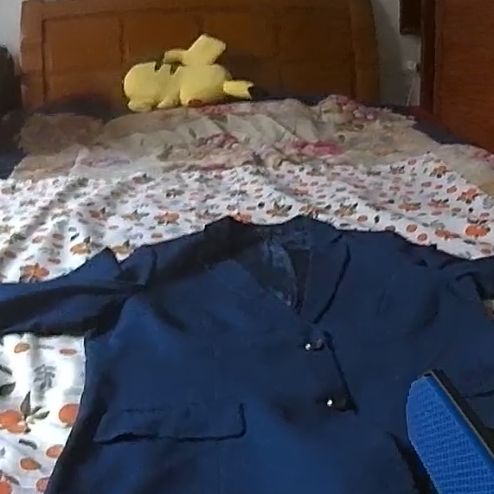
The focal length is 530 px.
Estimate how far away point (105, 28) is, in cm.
205.3
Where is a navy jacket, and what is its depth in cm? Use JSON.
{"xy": [240, 482], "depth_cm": 38.0}
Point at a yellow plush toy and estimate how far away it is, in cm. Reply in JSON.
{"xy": [192, 75], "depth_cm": 193.5}
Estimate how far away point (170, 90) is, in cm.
192.0
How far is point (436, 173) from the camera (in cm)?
114.4
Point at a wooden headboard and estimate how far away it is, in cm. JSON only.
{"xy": [292, 41], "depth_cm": 209.8}
